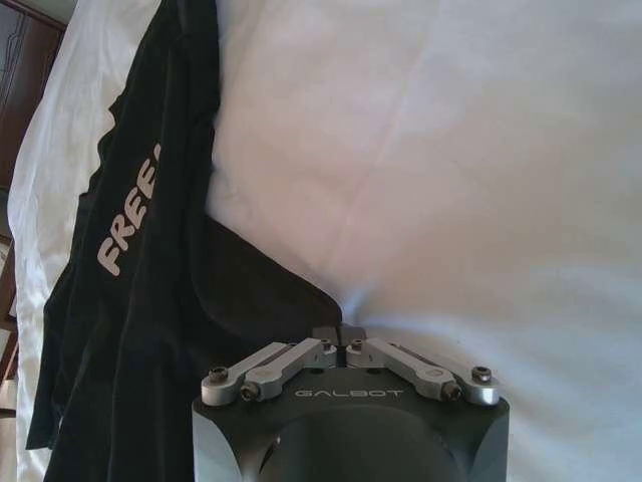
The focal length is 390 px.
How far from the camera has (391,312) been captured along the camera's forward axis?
191 mm

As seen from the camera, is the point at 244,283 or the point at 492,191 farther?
the point at 244,283

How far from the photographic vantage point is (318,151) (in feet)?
0.817

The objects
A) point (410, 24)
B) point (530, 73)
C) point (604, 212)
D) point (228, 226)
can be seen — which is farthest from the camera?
point (228, 226)

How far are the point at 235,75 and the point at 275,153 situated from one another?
0.126 meters

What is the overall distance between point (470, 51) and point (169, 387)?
312 mm

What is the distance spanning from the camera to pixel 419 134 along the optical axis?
0.193 m

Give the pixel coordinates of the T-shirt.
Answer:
[150,292]

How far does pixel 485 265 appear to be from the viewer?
0.161 metres

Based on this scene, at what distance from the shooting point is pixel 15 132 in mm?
2467

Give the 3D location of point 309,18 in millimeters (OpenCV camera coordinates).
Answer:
(-5, -164, 284)

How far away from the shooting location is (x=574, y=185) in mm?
141

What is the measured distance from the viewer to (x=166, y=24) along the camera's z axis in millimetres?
464

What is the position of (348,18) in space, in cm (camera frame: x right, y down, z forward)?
(2.1, -14.6, 25.2)

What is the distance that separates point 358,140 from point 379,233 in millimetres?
59

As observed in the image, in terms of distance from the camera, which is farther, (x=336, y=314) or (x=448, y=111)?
(x=336, y=314)

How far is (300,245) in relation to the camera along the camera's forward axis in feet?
0.796

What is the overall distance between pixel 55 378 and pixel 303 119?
1.597 feet
